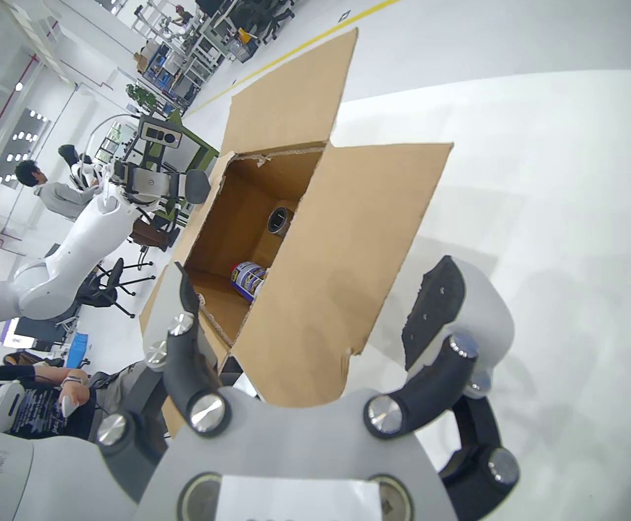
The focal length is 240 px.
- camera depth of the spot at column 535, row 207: 227 mm
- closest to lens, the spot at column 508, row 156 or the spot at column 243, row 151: The spot at column 508, row 156
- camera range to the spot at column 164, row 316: 86 mm
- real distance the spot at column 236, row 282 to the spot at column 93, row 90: 7012 mm
